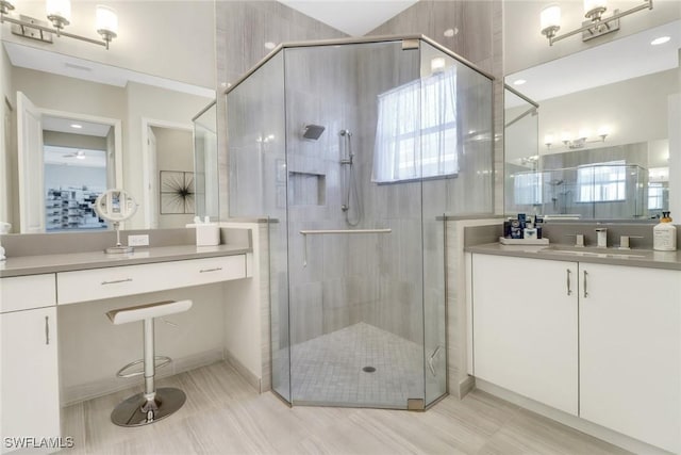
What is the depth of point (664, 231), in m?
1.62
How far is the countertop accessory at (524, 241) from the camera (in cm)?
203.7
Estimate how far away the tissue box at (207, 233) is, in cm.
219.9
